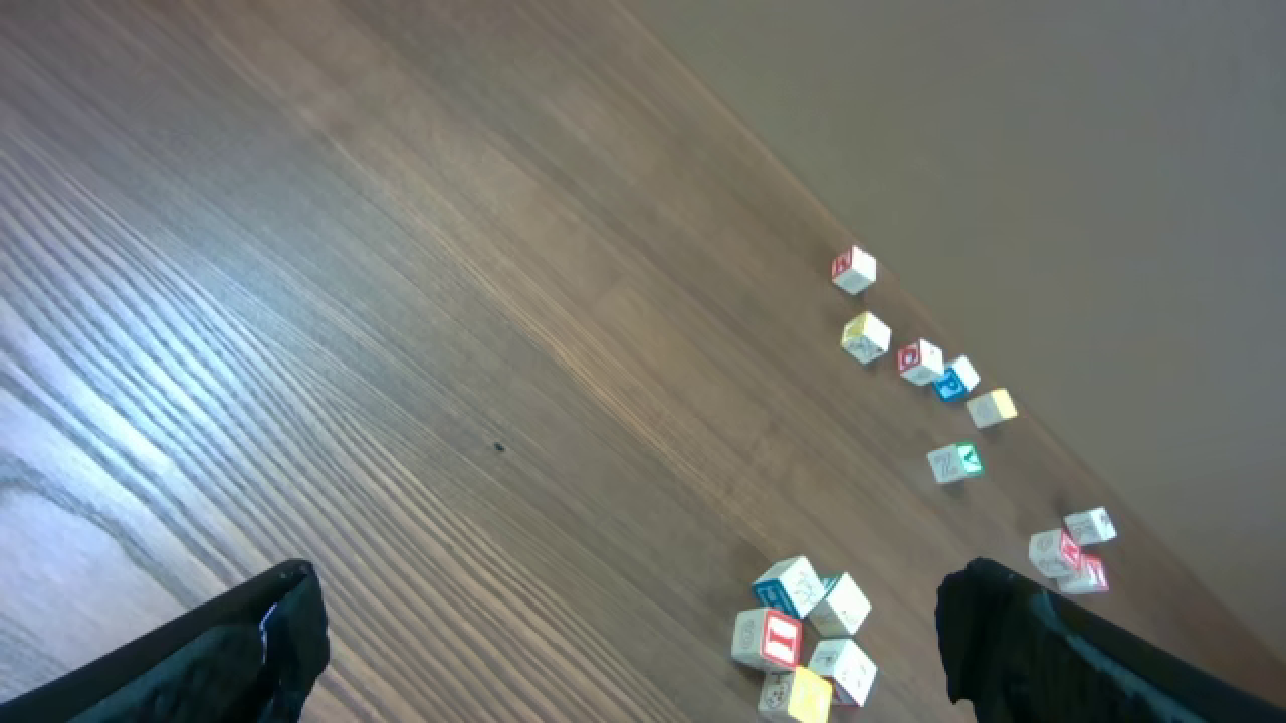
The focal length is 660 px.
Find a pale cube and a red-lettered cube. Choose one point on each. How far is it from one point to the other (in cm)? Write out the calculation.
Pale cube: pixel (788, 589), depth ≈ 41.8 cm
Red-lettered cube: pixel (770, 631), depth ≈ 39.8 cm
Offset in the image plane ≈ 2.4 cm
Depth offset = 41.8 - 39.8 = 2.0 cm
Total distance = √(offset in the image plane² + depth offset²) = √(2.4² + 2.0²) = 3.1 cm
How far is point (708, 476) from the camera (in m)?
0.460
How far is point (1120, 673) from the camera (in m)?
0.064
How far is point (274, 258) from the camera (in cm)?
37.2
